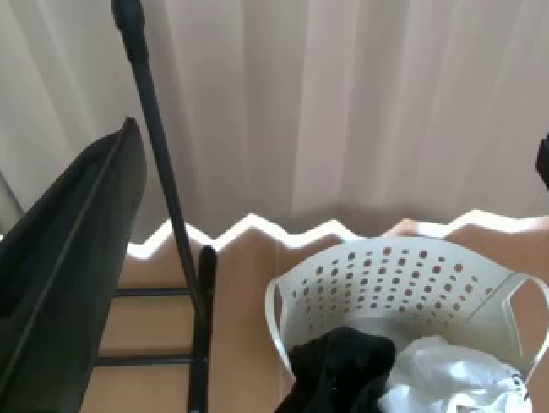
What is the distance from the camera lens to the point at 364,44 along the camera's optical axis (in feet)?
3.172

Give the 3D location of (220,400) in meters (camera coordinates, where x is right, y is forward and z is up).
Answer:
(-0.109, 1.187, -0.402)

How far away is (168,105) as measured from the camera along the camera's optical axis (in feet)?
3.485

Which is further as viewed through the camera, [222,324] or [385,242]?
[222,324]

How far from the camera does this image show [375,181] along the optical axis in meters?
1.246

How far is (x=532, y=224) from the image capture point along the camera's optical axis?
1442mm

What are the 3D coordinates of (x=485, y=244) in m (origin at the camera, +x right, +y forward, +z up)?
(0.557, 1.423, -0.099)

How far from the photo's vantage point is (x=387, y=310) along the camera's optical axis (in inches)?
48.10

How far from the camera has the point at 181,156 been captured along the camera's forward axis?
1.172 m

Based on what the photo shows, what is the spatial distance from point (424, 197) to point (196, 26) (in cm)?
70.3

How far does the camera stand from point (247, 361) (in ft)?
4.056

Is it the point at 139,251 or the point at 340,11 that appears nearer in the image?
the point at 340,11

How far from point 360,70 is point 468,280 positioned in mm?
448

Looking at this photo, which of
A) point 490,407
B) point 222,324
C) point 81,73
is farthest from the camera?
point 222,324

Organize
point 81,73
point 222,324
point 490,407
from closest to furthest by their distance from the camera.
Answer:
point 490,407 → point 81,73 → point 222,324

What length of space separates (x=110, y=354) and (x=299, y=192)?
0.549m

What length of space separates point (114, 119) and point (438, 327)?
79.2cm

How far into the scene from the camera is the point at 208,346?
1.240 metres

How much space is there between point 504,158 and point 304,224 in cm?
49.8

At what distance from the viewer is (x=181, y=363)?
1.232m

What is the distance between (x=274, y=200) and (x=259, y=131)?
0.218 metres

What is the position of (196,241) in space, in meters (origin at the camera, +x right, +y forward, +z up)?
(-0.192, 1.422, -0.085)

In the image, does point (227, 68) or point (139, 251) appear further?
point (139, 251)
